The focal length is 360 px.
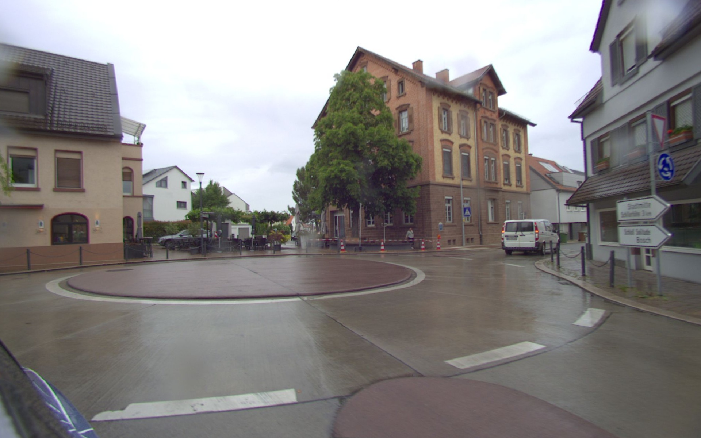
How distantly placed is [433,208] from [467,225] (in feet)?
17.2

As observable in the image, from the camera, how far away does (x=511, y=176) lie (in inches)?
1455

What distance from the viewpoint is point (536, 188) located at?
4402 centimetres

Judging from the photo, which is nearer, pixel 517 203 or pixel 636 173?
pixel 636 173

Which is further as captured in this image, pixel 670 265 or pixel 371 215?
pixel 371 215

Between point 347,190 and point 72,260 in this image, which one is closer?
point 72,260

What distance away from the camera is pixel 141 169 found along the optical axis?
80.7 ft

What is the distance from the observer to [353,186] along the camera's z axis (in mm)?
22956

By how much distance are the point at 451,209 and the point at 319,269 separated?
19726 millimetres

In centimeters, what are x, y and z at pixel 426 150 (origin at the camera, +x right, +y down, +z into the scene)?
(621, -496, 2776)

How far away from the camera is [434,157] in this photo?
92.2ft

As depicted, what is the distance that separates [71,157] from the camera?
19.0m

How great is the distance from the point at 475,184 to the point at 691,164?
80.2 feet

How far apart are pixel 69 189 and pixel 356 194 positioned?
1582cm

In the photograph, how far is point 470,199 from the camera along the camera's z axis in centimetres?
3136

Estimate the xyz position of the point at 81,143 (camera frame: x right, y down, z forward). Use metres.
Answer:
(-13.86, -3.78, 19.13)

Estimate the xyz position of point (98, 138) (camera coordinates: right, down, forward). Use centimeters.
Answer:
(-1305, -407, 1929)

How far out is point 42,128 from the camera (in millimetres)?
17985

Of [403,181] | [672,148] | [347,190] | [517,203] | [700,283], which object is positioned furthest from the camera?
[517,203]

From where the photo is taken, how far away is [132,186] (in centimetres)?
2426

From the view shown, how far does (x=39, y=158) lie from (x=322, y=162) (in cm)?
1585

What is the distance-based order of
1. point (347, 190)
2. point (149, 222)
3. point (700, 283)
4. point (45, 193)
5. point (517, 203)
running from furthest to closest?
point (149, 222)
point (517, 203)
point (347, 190)
point (45, 193)
point (700, 283)

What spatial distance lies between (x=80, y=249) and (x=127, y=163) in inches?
360
